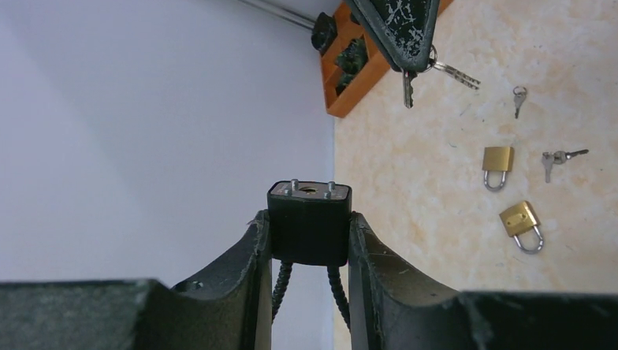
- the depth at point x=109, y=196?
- ~61.9 cm.
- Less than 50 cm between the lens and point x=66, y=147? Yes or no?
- No.
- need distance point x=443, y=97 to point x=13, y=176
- ~71.7 cm.
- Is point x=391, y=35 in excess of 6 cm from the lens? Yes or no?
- Yes.
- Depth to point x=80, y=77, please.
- ~64.2 cm.
